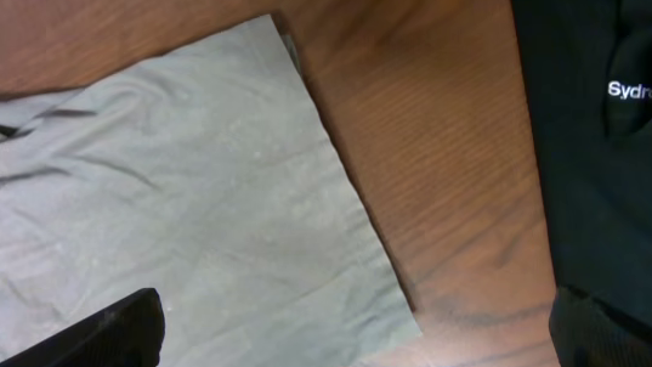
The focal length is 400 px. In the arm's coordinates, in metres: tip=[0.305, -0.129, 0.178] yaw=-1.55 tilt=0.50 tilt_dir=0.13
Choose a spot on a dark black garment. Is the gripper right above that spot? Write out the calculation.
Dark black garment: pixel (630, 23)
Going straight down, the gripper lands at: (371, 242)
Offset right in the picture ≈ 0.172 m
Offset up in the picture ≈ 0.146 m
Picture right, in the arm's axes = (cos(yaw), sin(yaw)) = (cos(-1.55), sin(-1.55)) = (0.021, -1.000)
Picture up, in the arm's axes = (-sin(yaw), cos(yaw)) = (1.000, 0.021)
Move = offset right * picture right + offset up * picture up = 0.172 * (0.021, -1.000) + 0.146 * (1.000, 0.021) = (0.150, -0.169) m
Goal = tip + move = (0.305, -0.129) + (0.150, -0.169) = (0.455, -0.298) m
Distance to move = sqrt(0.150^2 + (-0.169)^2) = 0.226 m
Lined up (within 0.02 m)? 0.226 >= 0.02, so no
